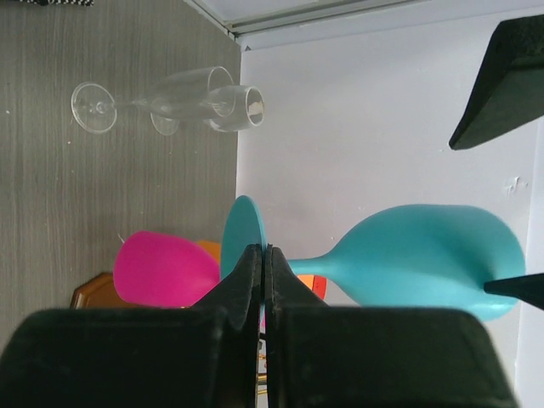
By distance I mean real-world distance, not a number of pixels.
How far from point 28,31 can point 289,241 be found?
0.584 metres

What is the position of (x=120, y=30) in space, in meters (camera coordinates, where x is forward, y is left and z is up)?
(0.484, 0.216, 0.260)

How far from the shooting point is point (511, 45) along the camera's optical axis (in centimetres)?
15.0

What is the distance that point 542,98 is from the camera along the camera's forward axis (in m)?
0.167

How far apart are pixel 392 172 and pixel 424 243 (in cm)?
52.4

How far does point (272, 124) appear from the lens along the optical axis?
0.784 metres

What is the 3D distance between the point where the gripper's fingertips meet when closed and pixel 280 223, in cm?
63.4

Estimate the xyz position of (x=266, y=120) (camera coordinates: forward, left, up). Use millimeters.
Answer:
(790, 2, 207)

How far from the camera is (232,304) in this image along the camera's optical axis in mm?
78

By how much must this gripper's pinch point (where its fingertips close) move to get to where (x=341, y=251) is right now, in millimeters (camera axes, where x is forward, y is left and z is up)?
(45, -45, -7)

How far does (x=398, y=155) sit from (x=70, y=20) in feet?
1.924

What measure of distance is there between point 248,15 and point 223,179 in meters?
0.382

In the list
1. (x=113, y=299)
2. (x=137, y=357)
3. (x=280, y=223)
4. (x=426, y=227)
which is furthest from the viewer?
(x=280, y=223)

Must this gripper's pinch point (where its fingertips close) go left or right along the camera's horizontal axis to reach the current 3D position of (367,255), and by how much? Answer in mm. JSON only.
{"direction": "right", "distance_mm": 58}

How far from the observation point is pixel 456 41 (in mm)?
619

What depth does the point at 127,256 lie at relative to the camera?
0.354 metres

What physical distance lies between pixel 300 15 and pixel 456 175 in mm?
469

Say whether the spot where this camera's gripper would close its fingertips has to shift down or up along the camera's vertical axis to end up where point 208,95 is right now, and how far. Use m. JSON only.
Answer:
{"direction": "up", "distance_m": 0.133}

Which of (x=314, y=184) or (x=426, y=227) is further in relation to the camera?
(x=314, y=184)

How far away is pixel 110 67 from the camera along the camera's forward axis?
0.472 m

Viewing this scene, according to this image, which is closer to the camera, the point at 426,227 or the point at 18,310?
the point at 426,227

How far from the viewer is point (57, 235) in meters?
0.418

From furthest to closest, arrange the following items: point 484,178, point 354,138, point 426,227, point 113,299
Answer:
point 354,138
point 484,178
point 113,299
point 426,227

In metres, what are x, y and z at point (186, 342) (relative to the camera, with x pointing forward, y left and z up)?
(0.032, 0.008, -0.013)

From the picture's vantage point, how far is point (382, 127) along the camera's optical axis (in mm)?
681

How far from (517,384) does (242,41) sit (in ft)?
2.978

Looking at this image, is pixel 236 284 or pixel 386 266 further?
pixel 386 266
